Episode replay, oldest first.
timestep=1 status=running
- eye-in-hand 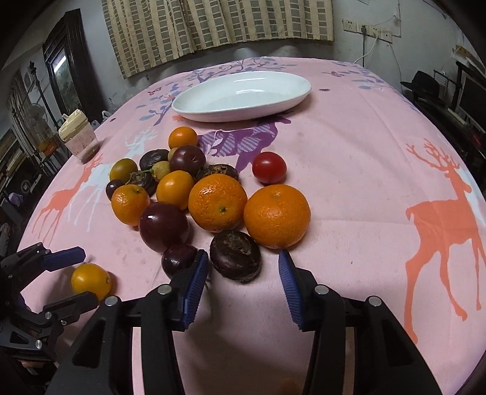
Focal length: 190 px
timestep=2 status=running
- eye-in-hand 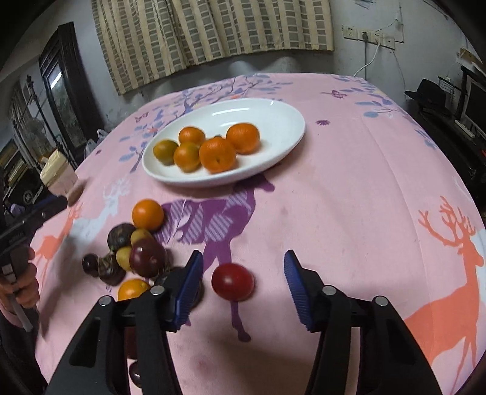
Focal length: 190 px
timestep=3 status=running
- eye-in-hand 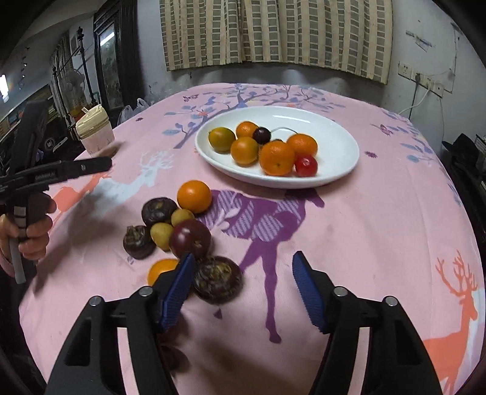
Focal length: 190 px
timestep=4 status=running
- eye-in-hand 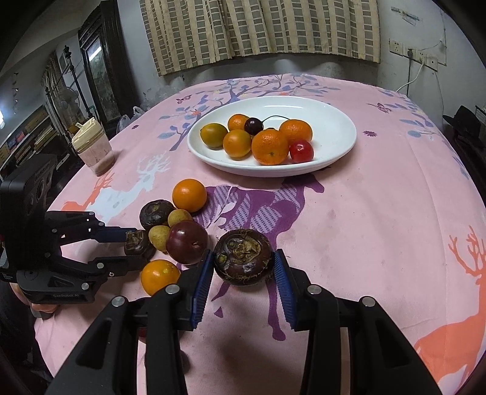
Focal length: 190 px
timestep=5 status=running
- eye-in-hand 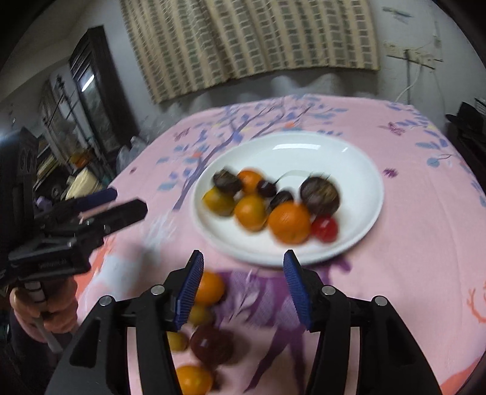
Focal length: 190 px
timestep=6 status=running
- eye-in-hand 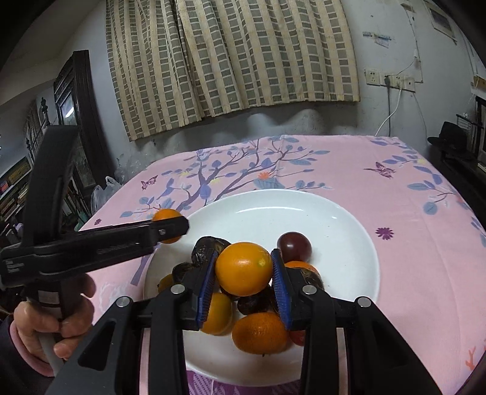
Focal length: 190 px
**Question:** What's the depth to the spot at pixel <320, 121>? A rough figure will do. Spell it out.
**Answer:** eight hundred forty-nine millimetres

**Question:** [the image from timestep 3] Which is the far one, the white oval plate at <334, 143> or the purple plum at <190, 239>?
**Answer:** the white oval plate

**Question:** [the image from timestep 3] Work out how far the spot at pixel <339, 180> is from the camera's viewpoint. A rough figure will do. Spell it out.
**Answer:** two hundred twenty-six millimetres

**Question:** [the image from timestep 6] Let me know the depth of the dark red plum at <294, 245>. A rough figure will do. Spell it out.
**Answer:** one hundred seventy-six millimetres

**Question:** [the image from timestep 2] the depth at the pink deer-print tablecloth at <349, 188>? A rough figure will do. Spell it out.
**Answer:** one hundred seventy-eight millimetres

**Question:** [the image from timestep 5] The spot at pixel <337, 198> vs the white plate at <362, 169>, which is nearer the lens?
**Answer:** the spot at pixel <337, 198>

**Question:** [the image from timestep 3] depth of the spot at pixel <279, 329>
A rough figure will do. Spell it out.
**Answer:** one hundred nineteen millimetres

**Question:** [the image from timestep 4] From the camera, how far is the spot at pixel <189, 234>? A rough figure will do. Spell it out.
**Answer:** one hundred forty-six millimetres

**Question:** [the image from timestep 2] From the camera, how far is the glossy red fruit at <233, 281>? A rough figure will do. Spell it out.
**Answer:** one hundred twenty-three millimetres

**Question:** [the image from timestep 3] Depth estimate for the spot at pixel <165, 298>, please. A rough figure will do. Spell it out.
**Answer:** seventy millimetres

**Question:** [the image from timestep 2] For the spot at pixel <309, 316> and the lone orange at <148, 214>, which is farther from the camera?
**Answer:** the lone orange at <148, 214>

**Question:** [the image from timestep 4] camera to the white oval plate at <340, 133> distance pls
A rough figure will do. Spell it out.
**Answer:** two hundred thirty-six millimetres

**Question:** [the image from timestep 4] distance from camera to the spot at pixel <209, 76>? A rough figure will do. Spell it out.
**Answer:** one thousand twenty-one millimetres

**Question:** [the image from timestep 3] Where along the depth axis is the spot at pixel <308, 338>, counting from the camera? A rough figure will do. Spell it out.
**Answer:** one hundred ten millimetres

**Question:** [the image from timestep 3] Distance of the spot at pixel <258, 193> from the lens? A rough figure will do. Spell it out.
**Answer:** two hundred nineteen millimetres

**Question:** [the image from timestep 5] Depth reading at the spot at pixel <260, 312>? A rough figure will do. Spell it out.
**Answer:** one hundred fifty-two millimetres

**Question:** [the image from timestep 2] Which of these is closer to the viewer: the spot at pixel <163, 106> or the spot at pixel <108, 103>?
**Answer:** the spot at pixel <163, 106>

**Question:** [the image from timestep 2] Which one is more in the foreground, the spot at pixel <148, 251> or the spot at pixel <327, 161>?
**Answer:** the spot at pixel <148, 251>

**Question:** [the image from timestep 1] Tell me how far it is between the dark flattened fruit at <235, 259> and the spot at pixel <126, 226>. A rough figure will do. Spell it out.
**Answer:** one hundred thirty-three millimetres

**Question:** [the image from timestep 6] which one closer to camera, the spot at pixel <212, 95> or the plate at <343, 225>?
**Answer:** the plate at <343, 225>

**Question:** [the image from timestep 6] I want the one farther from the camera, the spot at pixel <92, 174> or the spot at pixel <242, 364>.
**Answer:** the spot at pixel <92, 174>

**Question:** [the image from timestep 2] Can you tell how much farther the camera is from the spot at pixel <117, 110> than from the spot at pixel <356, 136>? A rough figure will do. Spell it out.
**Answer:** nine hundred three millimetres

